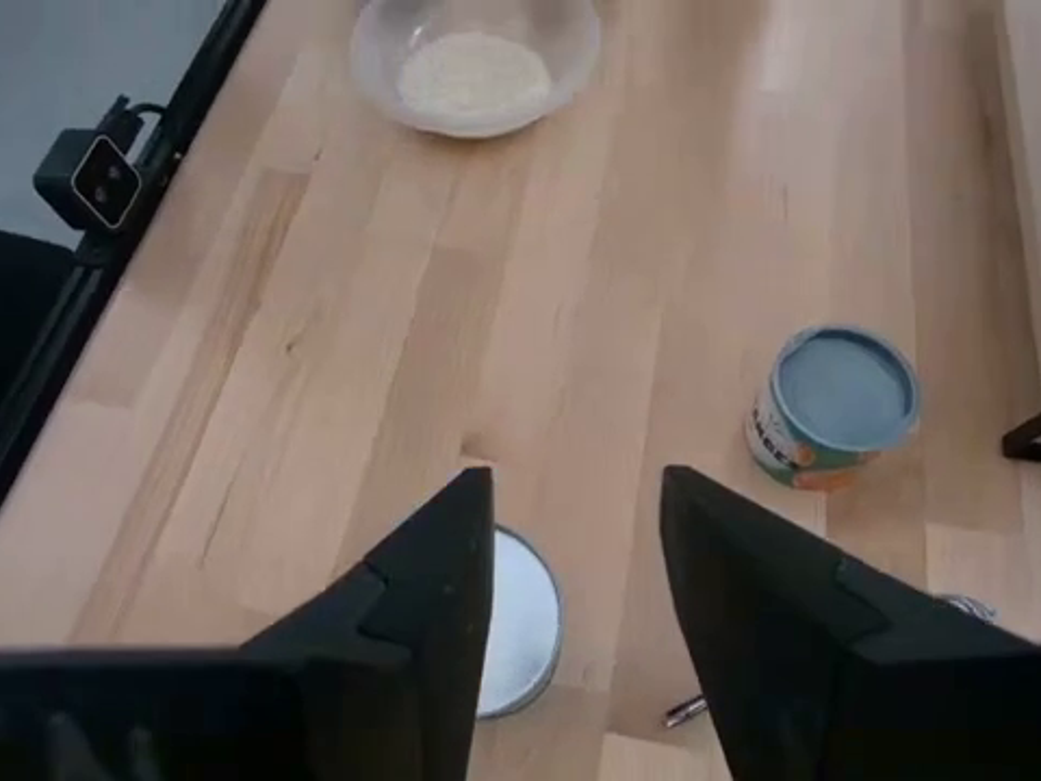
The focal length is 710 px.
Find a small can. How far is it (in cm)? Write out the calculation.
Position in the image: (836, 408)
Endpoints: (795, 487), (875, 336)
Span in pixels = √((875 − 795)² + (487 − 336)²) = 171 px
Physical span ≈ 8.1 cm
Distance = focal length × physical span ÷ span in pixels = 710 × 8.1 ÷ 171 = 33.6 cm
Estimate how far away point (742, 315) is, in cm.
40.2
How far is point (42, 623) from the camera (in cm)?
34.5
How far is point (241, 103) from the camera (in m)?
0.496
